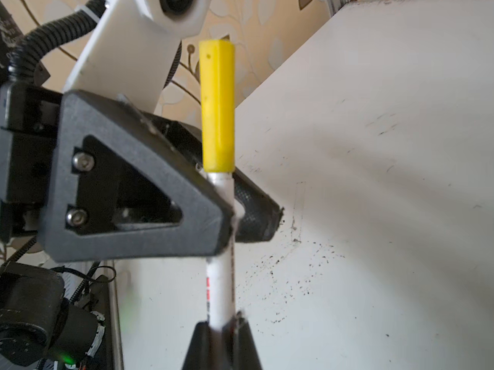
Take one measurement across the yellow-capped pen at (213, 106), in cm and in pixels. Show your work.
True size ≈ 1.0 cm
Edges: (201, 106), (234, 106)
Apparent size = 234 − 201 = 33 px
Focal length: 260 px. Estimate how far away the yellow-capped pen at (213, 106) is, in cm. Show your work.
Distance from the camera = focal length × true size ÷ apparent size = 260 × 1.0 ÷ 33 = 7.9 cm
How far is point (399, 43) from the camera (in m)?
0.404
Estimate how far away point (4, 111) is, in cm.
10.1
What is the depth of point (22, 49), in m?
0.118
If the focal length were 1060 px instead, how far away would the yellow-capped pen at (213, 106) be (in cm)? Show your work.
Distance from the camera = focal length × true size ÷ apparent size = 1060 × 1.0 ÷ 33 = 32.1 cm
